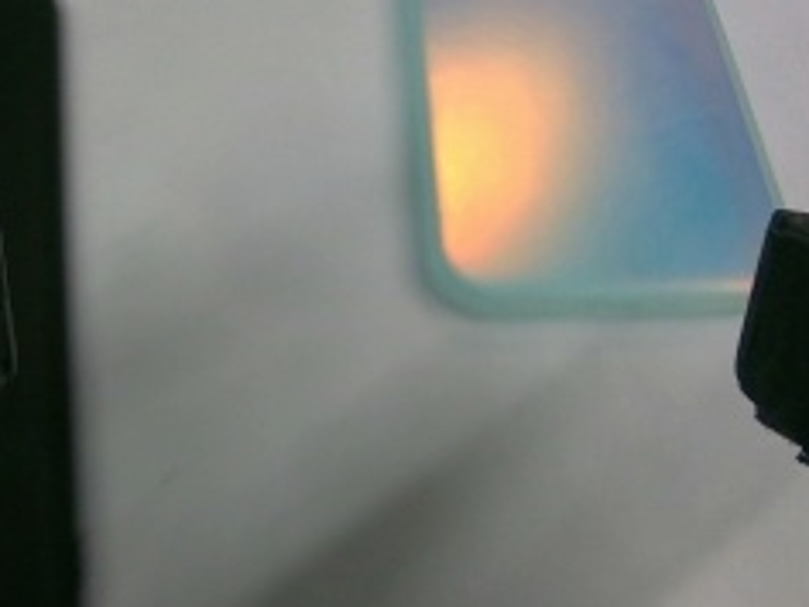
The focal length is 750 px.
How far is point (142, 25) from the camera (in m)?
0.195
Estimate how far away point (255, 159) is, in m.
0.174
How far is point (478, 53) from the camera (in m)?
0.188
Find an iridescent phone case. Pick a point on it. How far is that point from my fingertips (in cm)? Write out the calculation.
Where the fingertips would meet: at (368, 256), depth ~ 11.4 cm
Iridescent phone case: at (594, 197), depth ~ 16.7 cm
Forward = object depth - fingertip depth = 16.7 - 11.4 = 5.3 cm
Right of the fingertips ~ 5.5 cm
Down from the fingertips ~ -1.0 cm
Total distance = sqrt(forward**2 + right**2 + down**2) = sqrt(5.3**2 + 5.5**2 + (-1.0)**2) = 7.7 cm
